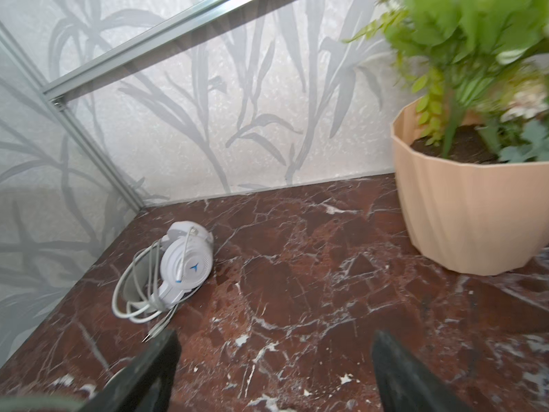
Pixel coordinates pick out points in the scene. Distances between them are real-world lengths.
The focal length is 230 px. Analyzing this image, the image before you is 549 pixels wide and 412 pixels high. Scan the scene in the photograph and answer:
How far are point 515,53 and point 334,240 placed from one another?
315 mm

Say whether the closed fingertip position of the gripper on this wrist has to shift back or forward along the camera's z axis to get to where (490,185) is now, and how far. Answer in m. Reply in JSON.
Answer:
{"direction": "forward", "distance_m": 0.124}

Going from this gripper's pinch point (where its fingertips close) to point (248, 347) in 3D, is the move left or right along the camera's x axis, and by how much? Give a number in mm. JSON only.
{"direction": "left", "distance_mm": 37}

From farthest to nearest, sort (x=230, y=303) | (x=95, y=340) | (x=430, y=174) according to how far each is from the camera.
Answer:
(x=95, y=340) → (x=230, y=303) → (x=430, y=174)

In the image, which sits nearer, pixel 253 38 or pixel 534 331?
pixel 534 331

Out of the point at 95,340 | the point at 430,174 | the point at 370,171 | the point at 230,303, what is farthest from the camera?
the point at 370,171

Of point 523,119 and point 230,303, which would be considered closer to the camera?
point 523,119

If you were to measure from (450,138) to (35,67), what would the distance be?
3.141ft

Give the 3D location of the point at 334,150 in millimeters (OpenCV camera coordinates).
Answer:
(146, -127, 573)

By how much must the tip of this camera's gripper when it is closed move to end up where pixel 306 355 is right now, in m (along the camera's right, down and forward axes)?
(0.045, 0.139, 0.220)

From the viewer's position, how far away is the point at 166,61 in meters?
0.535

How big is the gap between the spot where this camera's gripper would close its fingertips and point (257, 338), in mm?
294

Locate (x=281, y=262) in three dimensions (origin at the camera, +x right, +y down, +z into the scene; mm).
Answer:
(12, 102, 444)

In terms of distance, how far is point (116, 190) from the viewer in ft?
2.672

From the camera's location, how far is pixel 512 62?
23.6 cm

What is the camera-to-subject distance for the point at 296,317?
35.6 centimetres

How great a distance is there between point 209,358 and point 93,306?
1.189ft

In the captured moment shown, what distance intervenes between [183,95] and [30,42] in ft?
1.326

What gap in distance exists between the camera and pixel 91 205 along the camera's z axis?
0.740m

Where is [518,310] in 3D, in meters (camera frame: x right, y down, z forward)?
(0.289, 0.115, 0.278)

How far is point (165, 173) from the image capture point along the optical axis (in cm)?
75.6

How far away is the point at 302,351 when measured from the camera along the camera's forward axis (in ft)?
1.047

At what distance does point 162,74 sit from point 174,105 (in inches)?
2.68

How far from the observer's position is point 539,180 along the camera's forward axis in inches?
7.89

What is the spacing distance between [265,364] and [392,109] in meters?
0.502

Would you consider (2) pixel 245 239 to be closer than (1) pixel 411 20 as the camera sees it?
No

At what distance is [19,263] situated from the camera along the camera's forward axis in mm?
578
